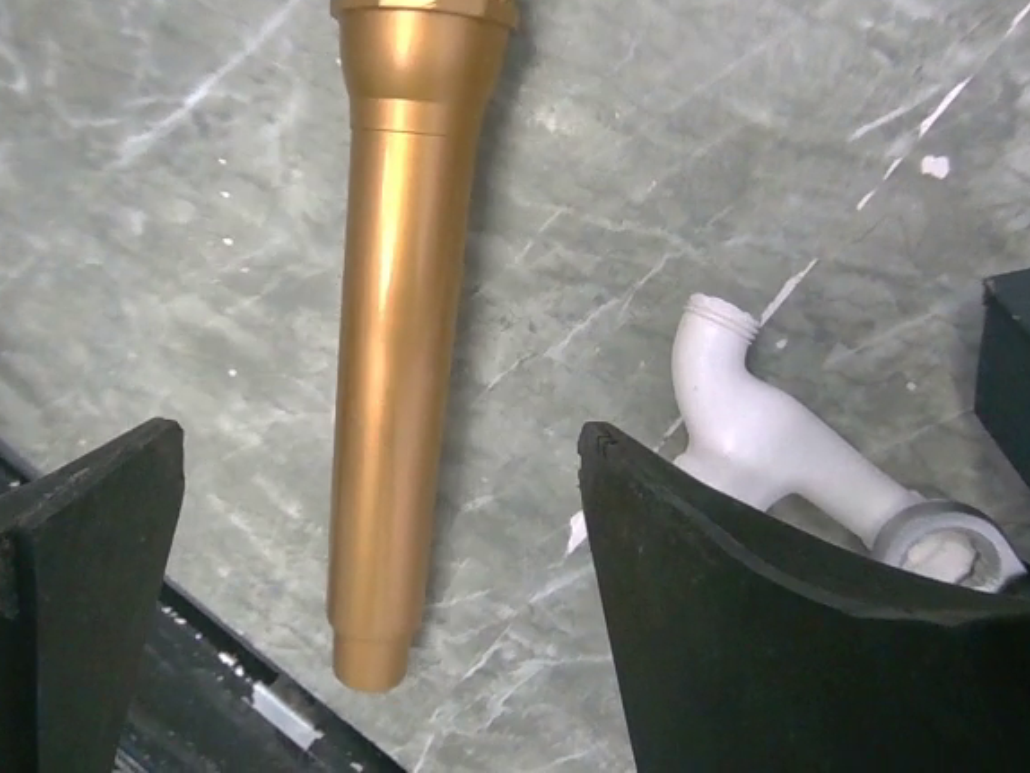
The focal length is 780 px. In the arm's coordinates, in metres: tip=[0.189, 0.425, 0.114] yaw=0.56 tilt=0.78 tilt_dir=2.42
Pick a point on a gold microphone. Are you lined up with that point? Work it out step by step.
Gold microphone: at (408, 307)
Going straight down, the gripper lands at: (476, 359)
Error right in the picture ≈ -0.013 m
Error up in the picture ≈ 0.019 m
Picture right, in the arm's axes = (cos(yaw), sin(yaw)) = (cos(0.56), sin(0.56)) = (0.847, 0.531)
Picture up, in the arm's axes = (-sin(yaw), cos(yaw)) = (-0.531, 0.847)
Move = error right × picture right + error up × picture up = -0.013 × (0.847, 0.531) + 0.019 × (-0.531, 0.847) = (-0.021, 0.009) m
Goal = tip + move = (0.189, 0.425) + (-0.021, 0.009) = (0.168, 0.434) m
Distance to move = √((-0.021)² + 0.009²) = 0.023 m
Lined up (within 0.02 m)? 0.023 ≥ 0.02, so no
